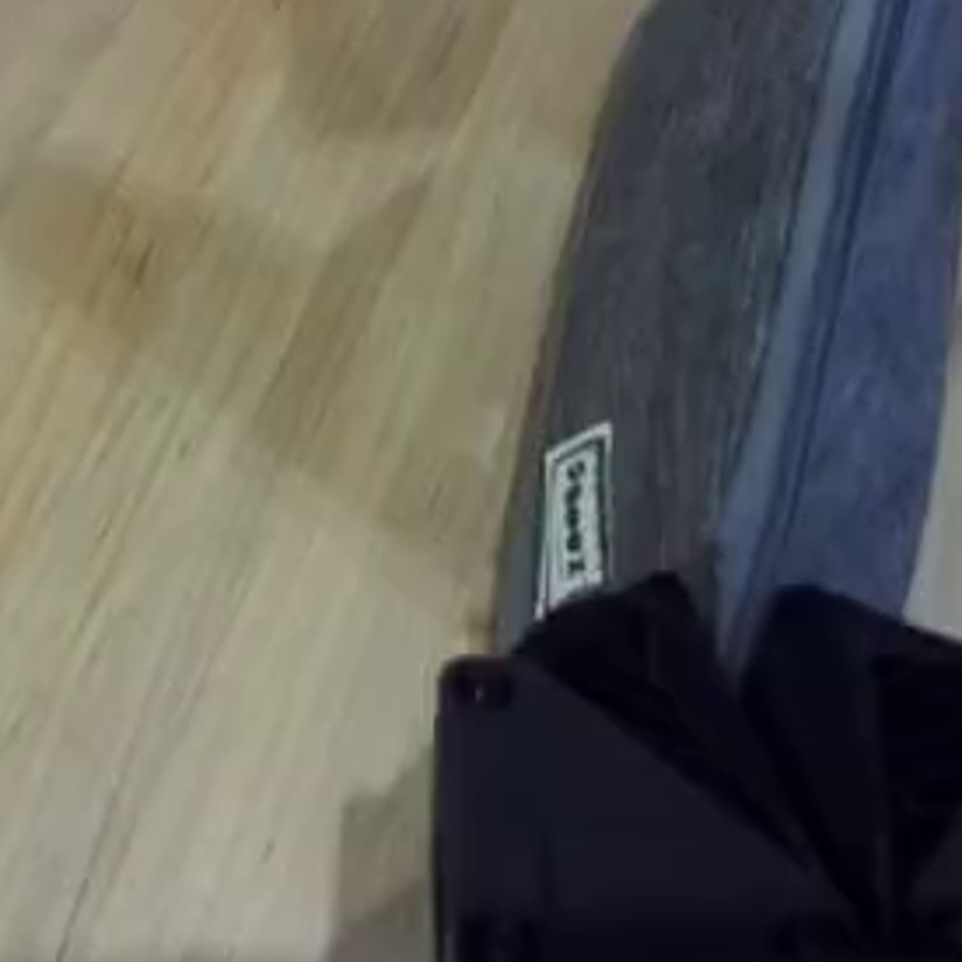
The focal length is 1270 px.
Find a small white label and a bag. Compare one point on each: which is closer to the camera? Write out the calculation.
Small white label: pixel (578, 463), depth: about 23.3 cm
Bag: pixel (736, 411), depth: about 20.5 cm
Compare the depths: 20.5 < 23.3
Answer: bag
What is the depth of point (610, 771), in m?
0.127
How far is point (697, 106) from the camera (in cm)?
23.5
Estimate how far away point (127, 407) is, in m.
0.286
